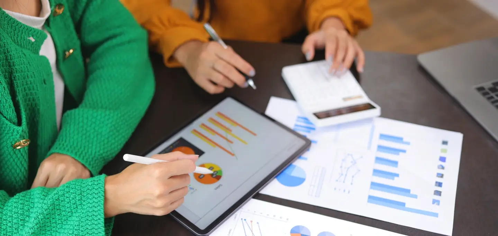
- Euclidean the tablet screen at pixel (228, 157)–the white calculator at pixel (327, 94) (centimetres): 23
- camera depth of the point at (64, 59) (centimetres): 102
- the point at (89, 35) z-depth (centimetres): 108
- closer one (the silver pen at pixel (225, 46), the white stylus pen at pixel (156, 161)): white stylus pen
